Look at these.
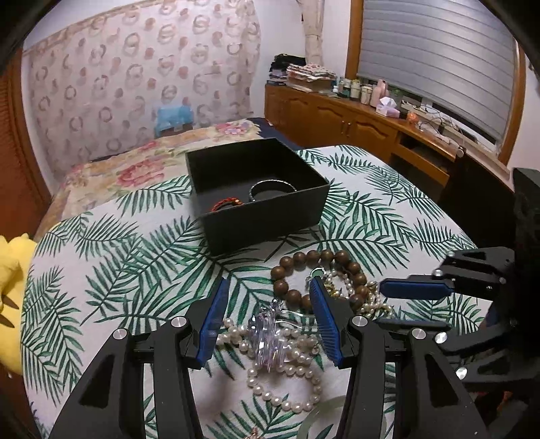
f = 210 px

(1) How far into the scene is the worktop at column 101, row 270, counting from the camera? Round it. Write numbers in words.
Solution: Seventeen centimetres
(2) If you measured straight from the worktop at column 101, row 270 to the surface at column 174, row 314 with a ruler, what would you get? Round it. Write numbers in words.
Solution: Eleven centimetres
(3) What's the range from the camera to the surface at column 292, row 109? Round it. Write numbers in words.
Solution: One hundred sixty-seven centimetres
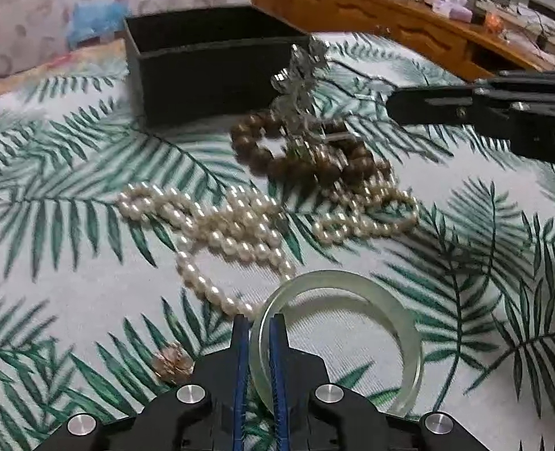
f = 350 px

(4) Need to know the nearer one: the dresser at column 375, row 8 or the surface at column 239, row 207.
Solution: The surface at column 239, row 207
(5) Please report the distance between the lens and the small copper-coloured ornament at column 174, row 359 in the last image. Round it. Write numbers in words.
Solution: Twelve centimetres
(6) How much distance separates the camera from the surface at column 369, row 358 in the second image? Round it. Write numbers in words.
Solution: Fourteen centimetres
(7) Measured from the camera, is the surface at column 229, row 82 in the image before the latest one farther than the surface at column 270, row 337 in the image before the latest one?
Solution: Yes
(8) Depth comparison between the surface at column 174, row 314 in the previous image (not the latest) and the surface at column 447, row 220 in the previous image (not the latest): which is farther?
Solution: The surface at column 447, row 220 in the previous image (not the latest)
